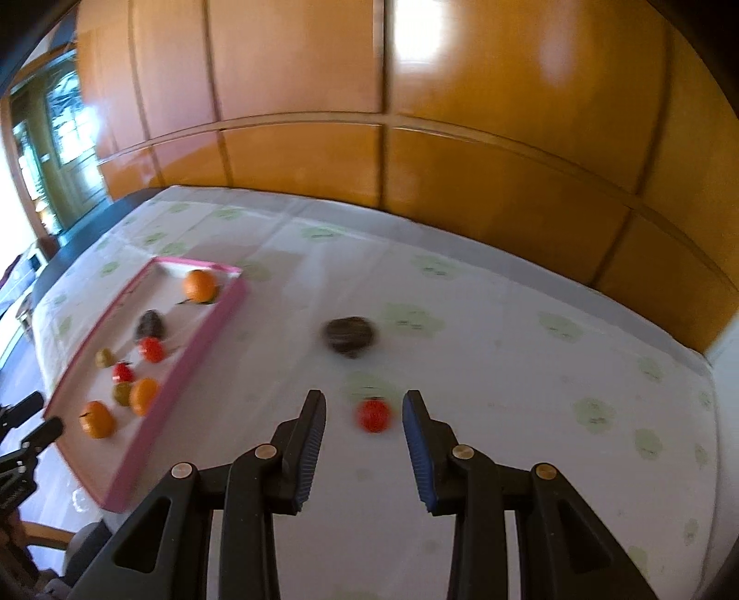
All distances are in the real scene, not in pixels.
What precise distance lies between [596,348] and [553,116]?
30.1cm

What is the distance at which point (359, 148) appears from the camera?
388mm

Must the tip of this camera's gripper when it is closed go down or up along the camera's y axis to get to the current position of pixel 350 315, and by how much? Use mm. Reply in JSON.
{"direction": "up", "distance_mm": 43}

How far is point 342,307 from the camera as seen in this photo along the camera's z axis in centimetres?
30.6

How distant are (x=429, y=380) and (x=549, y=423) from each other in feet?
0.431

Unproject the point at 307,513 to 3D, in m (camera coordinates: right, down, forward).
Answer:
(-0.043, 0.144, 0.177)

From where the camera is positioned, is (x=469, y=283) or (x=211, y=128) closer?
(x=469, y=283)

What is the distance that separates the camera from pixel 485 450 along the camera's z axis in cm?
20.9

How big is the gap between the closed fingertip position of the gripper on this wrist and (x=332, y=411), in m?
0.116

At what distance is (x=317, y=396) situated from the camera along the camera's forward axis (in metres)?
0.112

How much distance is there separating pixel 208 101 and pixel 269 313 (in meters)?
0.522

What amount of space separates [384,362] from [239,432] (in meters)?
0.148

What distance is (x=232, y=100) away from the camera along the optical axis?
1.266 feet

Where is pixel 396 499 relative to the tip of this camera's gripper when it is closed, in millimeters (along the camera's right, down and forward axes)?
(24, 98, 57)

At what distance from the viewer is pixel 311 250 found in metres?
0.369

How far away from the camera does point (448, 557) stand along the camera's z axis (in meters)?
0.152

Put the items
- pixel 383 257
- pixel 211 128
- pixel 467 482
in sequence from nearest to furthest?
pixel 467 482 < pixel 383 257 < pixel 211 128

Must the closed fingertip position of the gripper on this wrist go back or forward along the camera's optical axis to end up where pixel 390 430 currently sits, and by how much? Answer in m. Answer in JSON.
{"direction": "forward", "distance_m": 0.095}

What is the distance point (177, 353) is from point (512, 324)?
1.230 ft

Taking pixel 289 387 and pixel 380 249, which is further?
pixel 380 249

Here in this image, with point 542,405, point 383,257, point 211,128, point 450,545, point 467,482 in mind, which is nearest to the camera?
point 467,482

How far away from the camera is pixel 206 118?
1.423 ft

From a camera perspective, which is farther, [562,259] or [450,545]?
[562,259]

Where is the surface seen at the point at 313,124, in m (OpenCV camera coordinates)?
(-0.084, -0.329, 0.383)

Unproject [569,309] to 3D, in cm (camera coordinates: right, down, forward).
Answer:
(27.6, -1.7, 30.9)

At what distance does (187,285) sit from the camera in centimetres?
28.3

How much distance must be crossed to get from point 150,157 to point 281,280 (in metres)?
0.790
